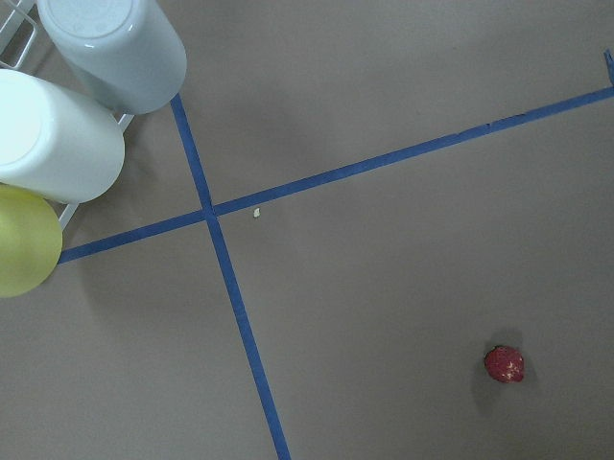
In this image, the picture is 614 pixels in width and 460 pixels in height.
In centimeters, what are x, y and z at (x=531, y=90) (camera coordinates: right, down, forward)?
(21.0, -13.3, 41.7)

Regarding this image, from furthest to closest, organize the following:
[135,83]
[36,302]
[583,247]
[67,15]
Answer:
[583,247], [36,302], [135,83], [67,15]

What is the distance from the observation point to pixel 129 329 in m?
0.380

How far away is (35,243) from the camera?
278mm

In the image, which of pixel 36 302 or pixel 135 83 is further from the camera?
pixel 36 302

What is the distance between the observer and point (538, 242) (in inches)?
16.03

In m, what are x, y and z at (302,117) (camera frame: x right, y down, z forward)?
(-0.004, -0.104, 0.402)

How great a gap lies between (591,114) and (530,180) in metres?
0.090

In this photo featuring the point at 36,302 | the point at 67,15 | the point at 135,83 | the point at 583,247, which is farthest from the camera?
the point at 583,247

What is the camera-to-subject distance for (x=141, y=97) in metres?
0.299

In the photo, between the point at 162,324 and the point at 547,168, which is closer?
the point at 162,324

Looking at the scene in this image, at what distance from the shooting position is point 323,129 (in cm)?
40.2

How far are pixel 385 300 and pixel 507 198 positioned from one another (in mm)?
146

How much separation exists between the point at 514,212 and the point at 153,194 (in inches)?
12.78

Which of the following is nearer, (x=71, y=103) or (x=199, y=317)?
(x=71, y=103)

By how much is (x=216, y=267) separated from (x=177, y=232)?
1.81 inches

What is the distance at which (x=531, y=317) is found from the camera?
1.319 feet

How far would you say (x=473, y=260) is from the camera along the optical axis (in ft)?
1.320

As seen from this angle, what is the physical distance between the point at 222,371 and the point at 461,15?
1.283 ft

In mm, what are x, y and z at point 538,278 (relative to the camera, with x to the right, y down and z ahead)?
(210, 42, 405)

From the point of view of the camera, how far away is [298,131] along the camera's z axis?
401mm

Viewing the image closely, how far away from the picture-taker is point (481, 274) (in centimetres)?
40.2

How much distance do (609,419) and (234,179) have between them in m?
0.401
